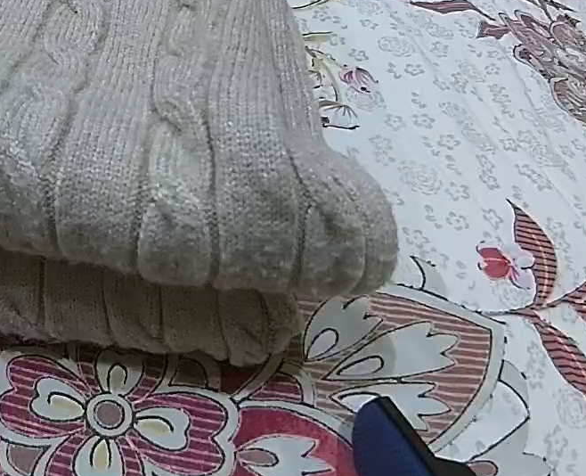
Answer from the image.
If I drew a straight line from the point at (584, 373) to the point at (334, 45), how long would it be in centimeters? Digits only.
14.9
Which one's nearer, the point at (334, 45) or the point at (398, 161)?
point at (398, 161)
What is the direct line distance between the point at (445, 150) and the point at (131, 361) in centimeters? Digits only.
12.7
How far apart, point to point, are the point at (565, 226) and the point at (398, 161) in centimeters? Digits only.
6.8
